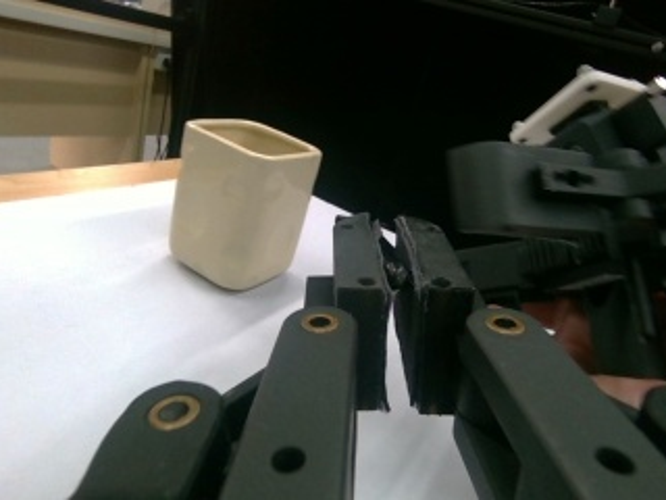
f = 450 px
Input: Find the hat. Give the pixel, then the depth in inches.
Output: I can't spot any hat.
